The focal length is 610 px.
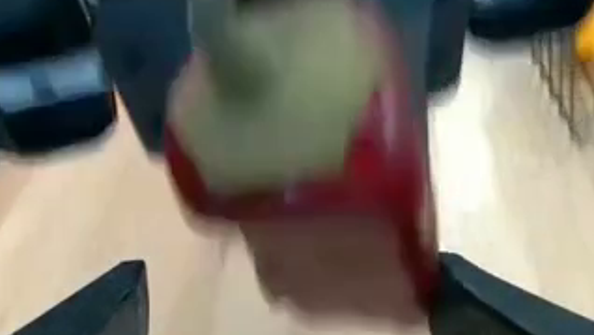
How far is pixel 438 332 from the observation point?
10.1 centimetres

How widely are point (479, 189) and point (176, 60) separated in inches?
12.45

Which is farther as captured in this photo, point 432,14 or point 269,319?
point 269,319

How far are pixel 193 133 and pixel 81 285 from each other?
1.141 ft

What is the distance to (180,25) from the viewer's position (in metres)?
0.141

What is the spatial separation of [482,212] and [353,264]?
0.333m

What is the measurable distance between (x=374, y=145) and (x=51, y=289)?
14.54 inches

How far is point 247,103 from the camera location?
3.02 inches

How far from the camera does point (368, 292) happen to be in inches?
3.95

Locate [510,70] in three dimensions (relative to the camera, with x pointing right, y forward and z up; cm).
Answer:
(17.2, 52.3, 7.9)

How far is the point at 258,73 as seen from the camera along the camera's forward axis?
2.96 inches

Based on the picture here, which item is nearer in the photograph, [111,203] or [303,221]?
[303,221]

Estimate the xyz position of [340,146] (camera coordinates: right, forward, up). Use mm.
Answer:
(5, 77, 3)

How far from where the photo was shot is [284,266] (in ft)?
0.308

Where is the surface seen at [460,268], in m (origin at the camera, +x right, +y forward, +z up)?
(0.026, 0.102, -0.016)

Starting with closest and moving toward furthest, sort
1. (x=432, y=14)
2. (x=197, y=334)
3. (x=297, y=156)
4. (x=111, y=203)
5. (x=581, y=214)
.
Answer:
(x=297, y=156) < (x=432, y=14) < (x=197, y=334) < (x=581, y=214) < (x=111, y=203)

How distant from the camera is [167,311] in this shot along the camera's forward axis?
14.49 inches

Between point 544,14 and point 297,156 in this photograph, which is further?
point 544,14

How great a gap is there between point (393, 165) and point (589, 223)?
0.356 m

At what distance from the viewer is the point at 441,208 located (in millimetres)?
413

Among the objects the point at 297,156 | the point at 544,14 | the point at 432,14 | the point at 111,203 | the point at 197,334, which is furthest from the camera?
the point at 111,203

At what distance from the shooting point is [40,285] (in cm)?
39.4

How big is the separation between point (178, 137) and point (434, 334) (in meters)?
0.055
